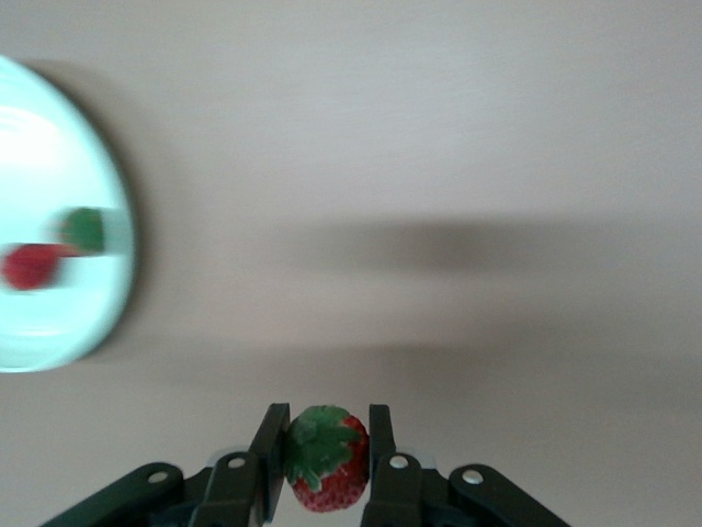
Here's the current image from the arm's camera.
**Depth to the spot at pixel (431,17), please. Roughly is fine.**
22 centimetres, roughly.

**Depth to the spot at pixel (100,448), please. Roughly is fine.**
31 centimetres, roughly.

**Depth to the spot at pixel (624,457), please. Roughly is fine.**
25 centimetres, roughly.

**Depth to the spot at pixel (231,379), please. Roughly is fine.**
28 centimetres, roughly.

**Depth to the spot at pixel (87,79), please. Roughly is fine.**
25 centimetres, roughly.

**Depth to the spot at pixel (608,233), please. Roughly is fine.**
22 centimetres, roughly.

